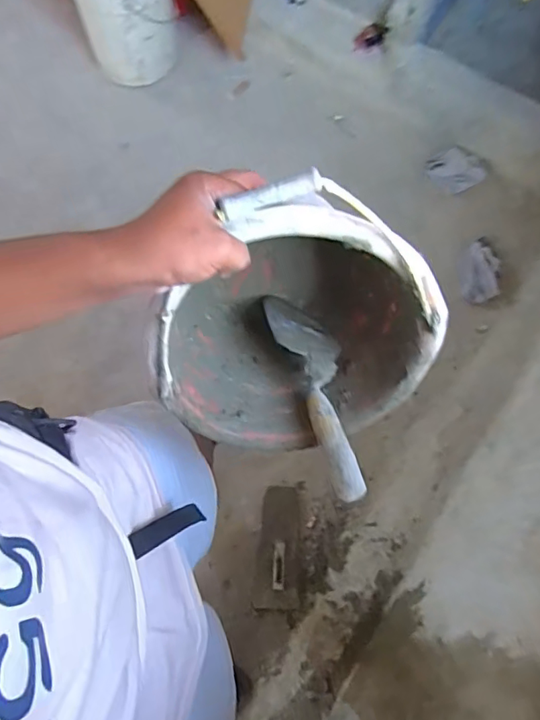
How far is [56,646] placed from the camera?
296 millimetres

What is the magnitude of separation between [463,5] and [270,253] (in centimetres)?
151.9

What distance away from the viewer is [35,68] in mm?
1731

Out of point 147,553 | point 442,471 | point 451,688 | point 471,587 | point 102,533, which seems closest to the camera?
point 102,533

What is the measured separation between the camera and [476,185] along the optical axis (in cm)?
161.7

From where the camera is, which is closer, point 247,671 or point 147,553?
point 147,553

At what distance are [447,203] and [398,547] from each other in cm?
108.1

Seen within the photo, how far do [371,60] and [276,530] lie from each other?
1.404 metres

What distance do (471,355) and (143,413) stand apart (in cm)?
106.4

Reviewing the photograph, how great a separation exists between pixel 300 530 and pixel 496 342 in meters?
0.759

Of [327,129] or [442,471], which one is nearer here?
[442,471]

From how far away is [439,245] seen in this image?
177.6 centimetres

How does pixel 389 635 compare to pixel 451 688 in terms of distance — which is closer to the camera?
pixel 451 688

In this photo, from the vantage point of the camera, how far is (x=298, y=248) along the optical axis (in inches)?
25.83

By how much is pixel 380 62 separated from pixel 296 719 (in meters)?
1.780

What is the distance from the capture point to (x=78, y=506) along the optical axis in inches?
16.07

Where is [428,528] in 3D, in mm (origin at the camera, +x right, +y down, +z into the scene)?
(385, 411, 1266)

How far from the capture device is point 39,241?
37.9cm

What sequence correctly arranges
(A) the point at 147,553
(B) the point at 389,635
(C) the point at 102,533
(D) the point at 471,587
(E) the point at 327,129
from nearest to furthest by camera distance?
(C) the point at 102,533, (A) the point at 147,553, (D) the point at 471,587, (B) the point at 389,635, (E) the point at 327,129

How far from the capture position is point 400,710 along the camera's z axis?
84.5cm

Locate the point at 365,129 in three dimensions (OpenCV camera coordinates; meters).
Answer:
(0.306, -0.739, 1.672)

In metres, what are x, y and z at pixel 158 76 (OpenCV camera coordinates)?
(-0.363, -0.923, 1.698)

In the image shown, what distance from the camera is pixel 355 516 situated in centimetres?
135.9
